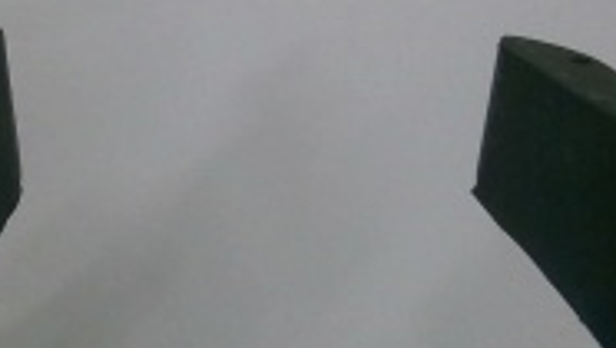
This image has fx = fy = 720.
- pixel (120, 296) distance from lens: 142 mm
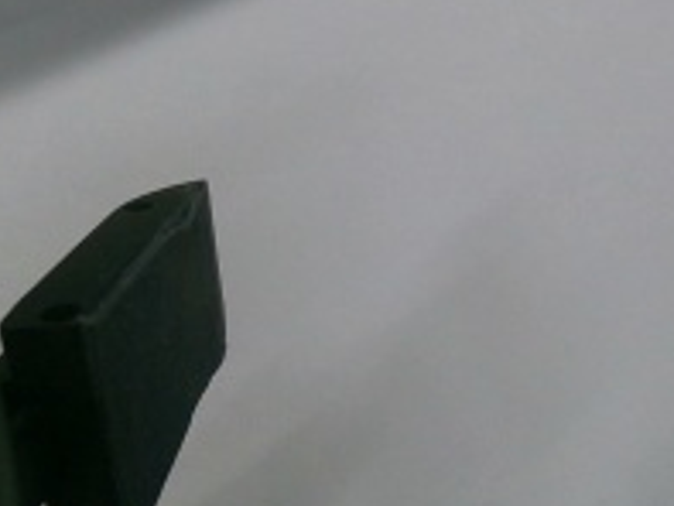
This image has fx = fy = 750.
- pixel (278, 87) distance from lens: 193 mm
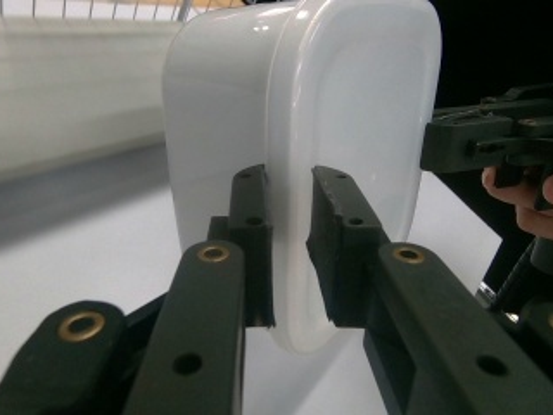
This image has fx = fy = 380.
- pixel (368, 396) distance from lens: 274 mm
